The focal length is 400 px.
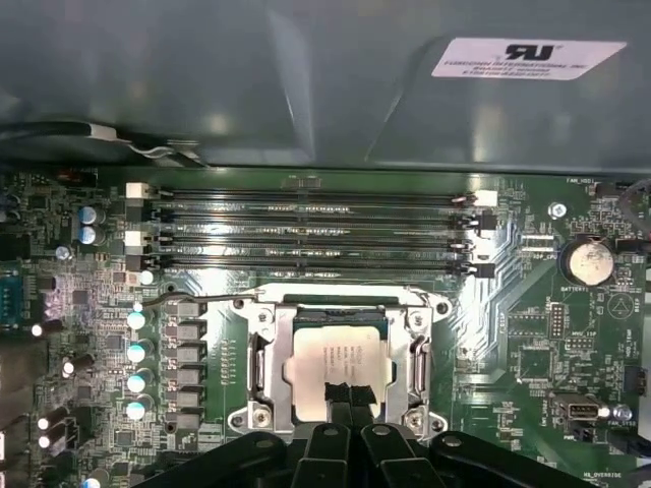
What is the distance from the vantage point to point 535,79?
85 mm

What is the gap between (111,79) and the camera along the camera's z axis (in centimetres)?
10.0

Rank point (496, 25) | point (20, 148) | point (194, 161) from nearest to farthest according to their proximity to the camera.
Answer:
point (496, 25) → point (20, 148) → point (194, 161)

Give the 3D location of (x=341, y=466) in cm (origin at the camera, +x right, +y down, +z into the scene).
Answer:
(0.4, 4.9, 9.1)

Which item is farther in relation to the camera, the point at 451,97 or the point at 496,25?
the point at 451,97

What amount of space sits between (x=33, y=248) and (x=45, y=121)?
86 millimetres

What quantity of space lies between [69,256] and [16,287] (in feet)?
0.10

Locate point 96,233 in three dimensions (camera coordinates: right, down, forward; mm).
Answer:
(-104, -7, 181)

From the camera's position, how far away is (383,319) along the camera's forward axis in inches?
7.20

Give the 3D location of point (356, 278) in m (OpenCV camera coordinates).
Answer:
(0.015, 0.014, 0.188)

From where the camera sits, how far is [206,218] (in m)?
0.19

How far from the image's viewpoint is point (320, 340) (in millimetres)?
181

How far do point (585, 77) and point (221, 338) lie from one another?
0.17m

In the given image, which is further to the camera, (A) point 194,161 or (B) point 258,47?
(A) point 194,161

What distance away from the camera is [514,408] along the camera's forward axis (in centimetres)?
19.1

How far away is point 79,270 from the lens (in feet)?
0.62

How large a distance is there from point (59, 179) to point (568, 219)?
9.08 inches

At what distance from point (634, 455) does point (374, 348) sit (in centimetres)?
13.0

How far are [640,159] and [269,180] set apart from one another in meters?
0.15

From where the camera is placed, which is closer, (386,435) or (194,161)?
(386,435)

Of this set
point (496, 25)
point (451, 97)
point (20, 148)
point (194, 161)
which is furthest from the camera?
point (194, 161)

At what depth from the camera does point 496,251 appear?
0.619 ft

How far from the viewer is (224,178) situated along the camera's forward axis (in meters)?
0.19
